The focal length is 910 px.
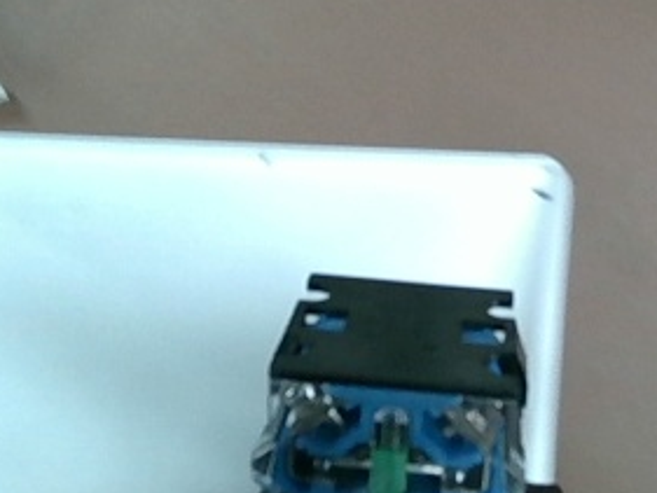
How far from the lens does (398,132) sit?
1.671 ft

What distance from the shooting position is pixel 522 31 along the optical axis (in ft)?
1.619

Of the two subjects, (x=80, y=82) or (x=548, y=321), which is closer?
(x=548, y=321)

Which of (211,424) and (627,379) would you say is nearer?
(211,424)

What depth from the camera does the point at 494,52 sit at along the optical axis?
0.497 metres

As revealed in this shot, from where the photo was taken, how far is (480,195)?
28.4 cm

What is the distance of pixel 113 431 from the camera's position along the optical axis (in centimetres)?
32.9

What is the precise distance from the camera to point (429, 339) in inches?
5.43

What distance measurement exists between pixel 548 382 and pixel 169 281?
5.17 inches

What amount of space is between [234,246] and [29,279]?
76mm

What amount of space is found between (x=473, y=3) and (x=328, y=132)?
0.110 metres

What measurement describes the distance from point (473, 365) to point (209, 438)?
0.203 meters

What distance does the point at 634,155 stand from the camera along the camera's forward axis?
0.470 metres

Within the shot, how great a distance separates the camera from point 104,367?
32.8cm

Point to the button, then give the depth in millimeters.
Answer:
[391, 468], 126 millimeters

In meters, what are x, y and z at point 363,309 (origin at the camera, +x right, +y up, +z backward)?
(0.006, -0.010, -0.147)

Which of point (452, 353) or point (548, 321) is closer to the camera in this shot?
point (452, 353)

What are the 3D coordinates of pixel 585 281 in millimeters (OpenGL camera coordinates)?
(138, -19, -473)
